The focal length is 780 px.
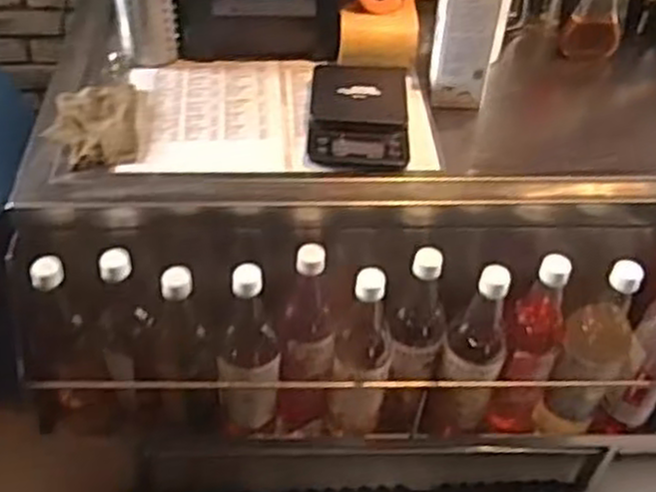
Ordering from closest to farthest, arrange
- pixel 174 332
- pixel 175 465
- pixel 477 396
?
pixel 174 332 → pixel 477 396 → pixel 175 465

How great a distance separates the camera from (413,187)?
958mm

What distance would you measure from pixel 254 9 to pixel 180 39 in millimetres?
113

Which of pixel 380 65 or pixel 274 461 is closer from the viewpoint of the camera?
pixel 380 65

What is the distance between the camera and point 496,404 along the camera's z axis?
1.119 m

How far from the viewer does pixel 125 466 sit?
141.9 cm

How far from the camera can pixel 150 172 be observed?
926 mm

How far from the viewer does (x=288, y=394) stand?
108.0 centimetres

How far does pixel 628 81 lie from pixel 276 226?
64.5 centimetres

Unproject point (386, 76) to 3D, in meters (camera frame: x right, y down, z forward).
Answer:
(0.078, -0.227, 1.043)

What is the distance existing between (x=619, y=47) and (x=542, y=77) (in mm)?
128

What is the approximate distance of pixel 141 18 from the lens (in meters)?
1.043

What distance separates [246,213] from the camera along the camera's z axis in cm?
96.6

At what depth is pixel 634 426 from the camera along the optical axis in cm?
106.6

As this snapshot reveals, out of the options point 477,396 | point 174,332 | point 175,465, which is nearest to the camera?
point 174,332

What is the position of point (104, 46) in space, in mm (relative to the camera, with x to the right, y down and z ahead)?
(-324, -290, 1095)

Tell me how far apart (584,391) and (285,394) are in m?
0.395

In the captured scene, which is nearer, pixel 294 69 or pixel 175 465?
pixel 294 69

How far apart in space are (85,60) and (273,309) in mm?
465

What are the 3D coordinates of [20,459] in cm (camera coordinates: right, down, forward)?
(-59.0, 41.1, 145.7)

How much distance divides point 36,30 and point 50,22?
30 millimetres

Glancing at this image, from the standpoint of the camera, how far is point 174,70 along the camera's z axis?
3.559 feet

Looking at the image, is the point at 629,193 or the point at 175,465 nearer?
the point at 629,193
